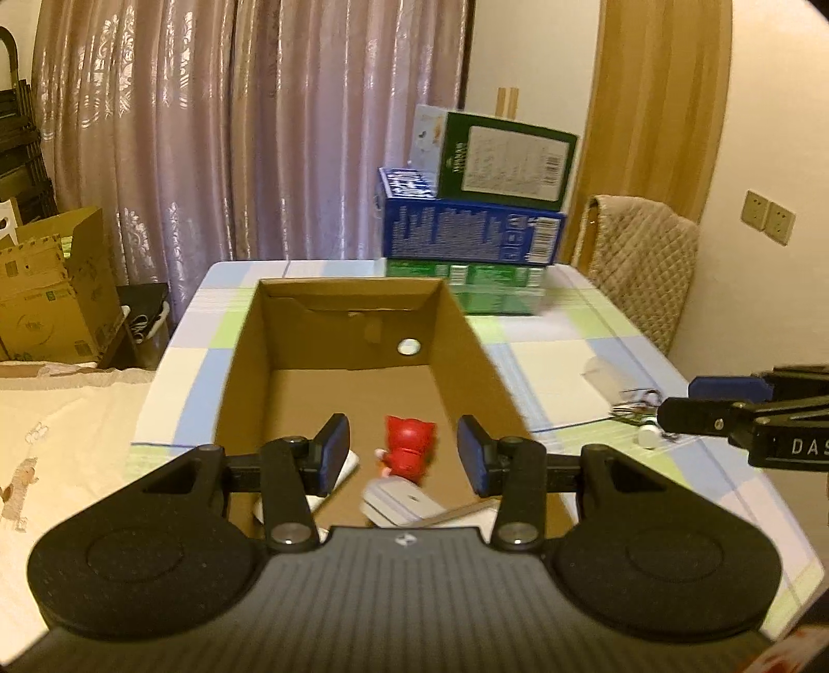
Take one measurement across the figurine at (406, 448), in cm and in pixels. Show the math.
Actual size ~ 4.5 cm
Edges: (386, 444), (430, 454)
Size in the image = sqrt((430 - 386)**2 + (454 - 444)**2) = 45 px
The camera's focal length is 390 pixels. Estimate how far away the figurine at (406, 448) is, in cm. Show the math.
Depth = focal length * actual size / size in the image = 390 * 4.5 / 45 = 39.0 cm
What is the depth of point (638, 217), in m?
0.767
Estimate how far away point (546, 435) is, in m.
0.425
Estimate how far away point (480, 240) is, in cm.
55.6
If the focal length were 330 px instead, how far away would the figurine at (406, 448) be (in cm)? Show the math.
Depth = focal length * actual size / size in the image = 330 * 4.5 / 45 = 33.0 cm
